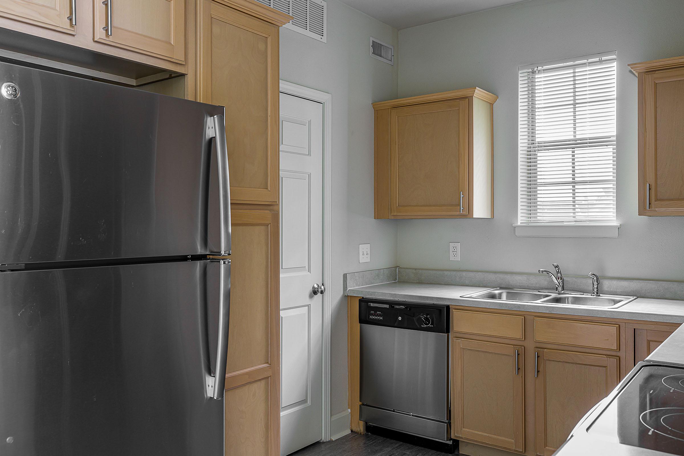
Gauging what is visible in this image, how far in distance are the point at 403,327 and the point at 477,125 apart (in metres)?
1.34

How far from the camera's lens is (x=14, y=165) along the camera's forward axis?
4.49 feet

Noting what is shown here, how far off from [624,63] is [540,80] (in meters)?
0.48

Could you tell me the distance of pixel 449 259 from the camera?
3.79 m

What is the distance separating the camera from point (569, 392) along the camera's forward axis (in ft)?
9.04

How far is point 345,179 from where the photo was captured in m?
3.54

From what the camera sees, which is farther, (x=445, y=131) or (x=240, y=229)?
(x=445, y=131)

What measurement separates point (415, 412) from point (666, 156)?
194 centimetres

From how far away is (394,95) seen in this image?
402 cm

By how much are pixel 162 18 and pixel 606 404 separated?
5.73 feet

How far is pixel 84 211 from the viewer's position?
150cm

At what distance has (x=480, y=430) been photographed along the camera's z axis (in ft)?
9.89

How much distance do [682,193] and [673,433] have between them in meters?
2.15

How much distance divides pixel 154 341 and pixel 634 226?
2.72 metres

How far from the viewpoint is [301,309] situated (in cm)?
321

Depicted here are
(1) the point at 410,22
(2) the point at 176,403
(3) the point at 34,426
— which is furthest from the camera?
(1) the point at 410,22

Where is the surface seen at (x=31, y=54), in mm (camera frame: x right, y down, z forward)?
(-996, -556, 1745)

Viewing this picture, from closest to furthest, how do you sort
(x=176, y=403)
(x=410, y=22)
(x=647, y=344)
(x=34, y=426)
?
(x=34, y=426), (x=176, y=403), (x=647, y=344), (x=410, y=22)

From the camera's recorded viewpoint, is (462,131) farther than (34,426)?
Yes

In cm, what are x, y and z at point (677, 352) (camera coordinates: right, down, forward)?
(96, 35, 155)

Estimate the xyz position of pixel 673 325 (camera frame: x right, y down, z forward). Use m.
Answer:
(1.51, 0.45, 2.47)

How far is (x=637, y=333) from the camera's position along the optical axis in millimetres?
2584

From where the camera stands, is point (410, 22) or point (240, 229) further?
point (410, 22)
